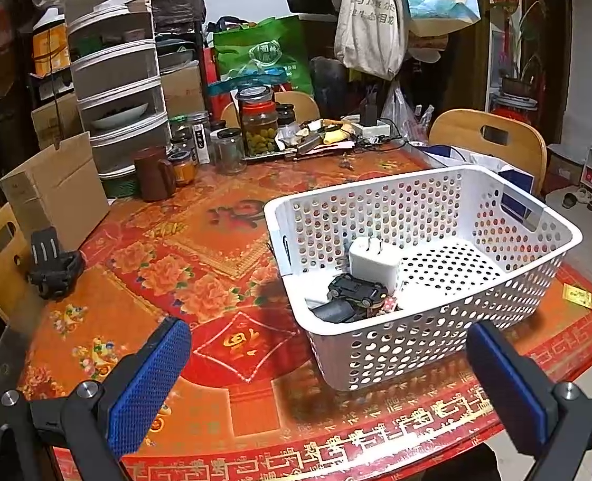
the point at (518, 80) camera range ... 1.65 m
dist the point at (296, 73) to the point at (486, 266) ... 1.13 m
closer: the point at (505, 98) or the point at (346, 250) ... the point at (346, 250)
